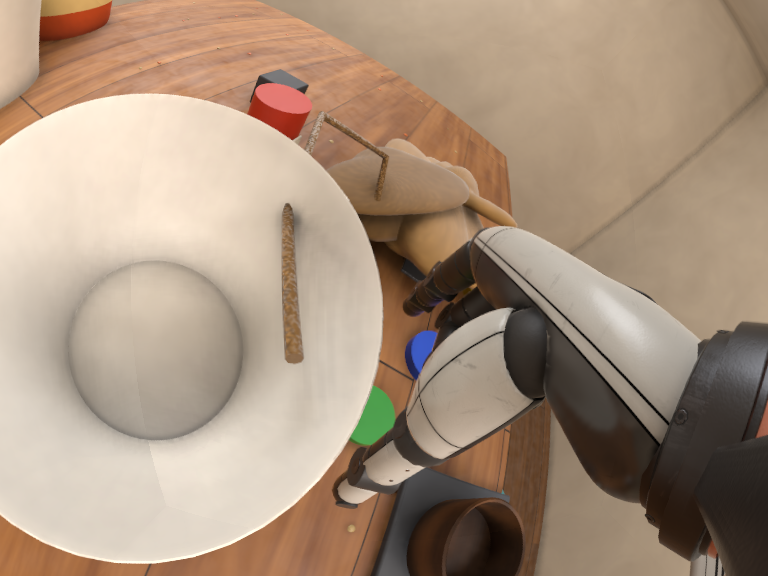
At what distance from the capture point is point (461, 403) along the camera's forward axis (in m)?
0.103

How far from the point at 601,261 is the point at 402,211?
2.107 m

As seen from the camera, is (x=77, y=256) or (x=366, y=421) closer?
(x=77, y=256)

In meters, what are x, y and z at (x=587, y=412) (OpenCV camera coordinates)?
(0.053, 0.032, 0.068)

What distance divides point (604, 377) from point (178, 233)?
0.908 feet

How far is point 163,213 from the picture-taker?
0.205 meters

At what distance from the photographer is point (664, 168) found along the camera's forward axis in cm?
149.6

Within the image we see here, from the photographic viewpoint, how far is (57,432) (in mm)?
94

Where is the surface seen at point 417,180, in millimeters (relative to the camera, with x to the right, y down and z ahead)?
(42, -134, 385)

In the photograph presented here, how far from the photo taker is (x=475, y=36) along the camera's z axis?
142.1cm

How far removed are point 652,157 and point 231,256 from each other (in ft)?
7.998

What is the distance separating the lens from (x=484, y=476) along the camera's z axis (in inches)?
11.39

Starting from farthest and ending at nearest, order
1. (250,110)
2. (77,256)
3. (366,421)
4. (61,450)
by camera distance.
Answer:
(250,110) → (366,421) → (77,256) → (61,450)

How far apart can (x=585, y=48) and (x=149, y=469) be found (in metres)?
2.259

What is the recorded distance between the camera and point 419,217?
1.223 feet

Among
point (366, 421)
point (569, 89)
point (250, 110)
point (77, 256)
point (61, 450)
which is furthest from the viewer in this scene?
point (569, 89)

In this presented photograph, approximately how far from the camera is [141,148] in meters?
0.165

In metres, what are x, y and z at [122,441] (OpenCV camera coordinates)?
(-0.165, 0.097, 0.139)

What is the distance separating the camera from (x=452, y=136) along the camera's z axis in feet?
2.479

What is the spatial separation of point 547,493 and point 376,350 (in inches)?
67.32

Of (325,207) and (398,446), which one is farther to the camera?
(325,207)

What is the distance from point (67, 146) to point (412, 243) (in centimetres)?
33.1
